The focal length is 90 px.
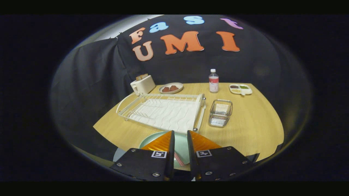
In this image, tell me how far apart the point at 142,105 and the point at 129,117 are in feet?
0.420

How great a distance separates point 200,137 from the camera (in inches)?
4.48

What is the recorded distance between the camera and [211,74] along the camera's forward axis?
46.8 cm

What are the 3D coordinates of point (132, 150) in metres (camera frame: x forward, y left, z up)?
(0.071, 0.047, -0.059)

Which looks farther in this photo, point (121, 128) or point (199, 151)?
point (121, 128)

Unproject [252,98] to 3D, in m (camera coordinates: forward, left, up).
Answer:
(0.381, -0.435, 0.018)

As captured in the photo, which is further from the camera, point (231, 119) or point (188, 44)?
point (188, 44)

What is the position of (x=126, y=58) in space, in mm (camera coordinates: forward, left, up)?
(812, 596, 584)

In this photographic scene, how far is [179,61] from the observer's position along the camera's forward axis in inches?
26.29

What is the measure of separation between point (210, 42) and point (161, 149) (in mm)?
723

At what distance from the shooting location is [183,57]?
0.629m

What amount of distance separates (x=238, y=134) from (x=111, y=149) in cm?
135.3

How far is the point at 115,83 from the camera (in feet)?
2.922

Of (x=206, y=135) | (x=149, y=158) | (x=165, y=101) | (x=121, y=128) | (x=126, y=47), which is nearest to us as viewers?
(x=149, y=158)

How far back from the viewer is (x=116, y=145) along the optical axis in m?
0.304

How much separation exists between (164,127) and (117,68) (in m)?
1.001

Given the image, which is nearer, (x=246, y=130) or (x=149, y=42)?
(x=246, y=130)

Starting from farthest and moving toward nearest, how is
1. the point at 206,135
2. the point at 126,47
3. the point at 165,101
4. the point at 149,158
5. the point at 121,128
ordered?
the point at 126,47, the point at 165,101, the point at 121,128, the point at 206,135, the point at 149,158

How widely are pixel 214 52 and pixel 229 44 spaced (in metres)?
0.147

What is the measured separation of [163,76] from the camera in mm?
814

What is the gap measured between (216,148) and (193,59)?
2.272ft

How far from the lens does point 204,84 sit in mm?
663

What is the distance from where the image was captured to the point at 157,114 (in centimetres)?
44.7
